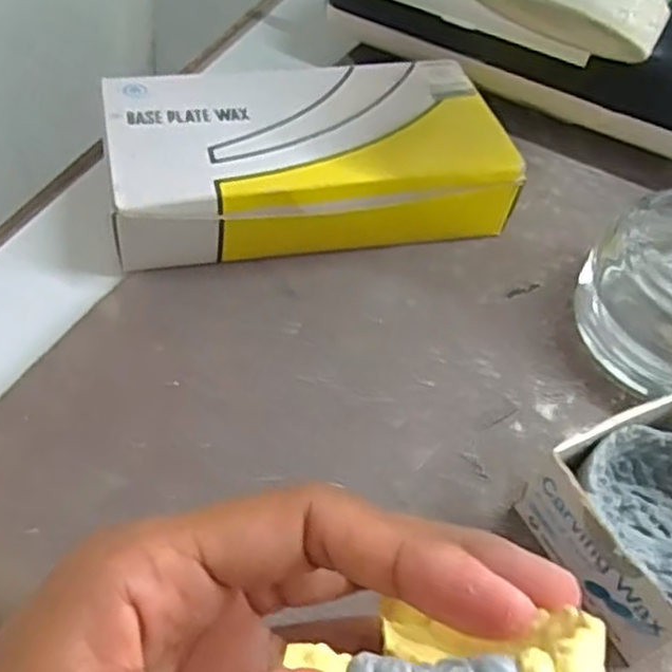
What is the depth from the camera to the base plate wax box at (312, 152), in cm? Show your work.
Edges: (109, 179), (512, 141)
Physical size across the line of sight: about 15.9 cm
Apparent size = sqrt((512 - 109)^2 + (179 - 141)^2) = 405 px
Focal length: about 770 px
Distance = focal length * physical size / apparent size = 770 * 15.9 / 405 = 30.2 cm
